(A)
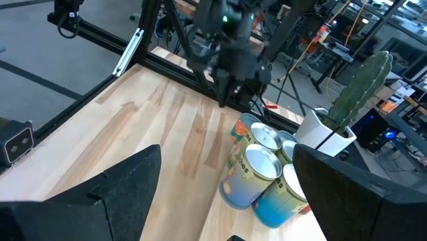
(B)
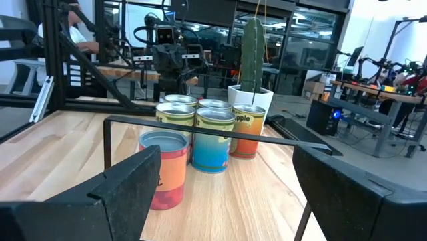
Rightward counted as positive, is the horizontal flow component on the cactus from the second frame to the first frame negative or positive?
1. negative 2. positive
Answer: 2.
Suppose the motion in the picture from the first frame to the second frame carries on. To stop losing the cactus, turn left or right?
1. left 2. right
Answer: 1.
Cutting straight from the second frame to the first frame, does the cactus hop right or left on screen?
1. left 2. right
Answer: 2.
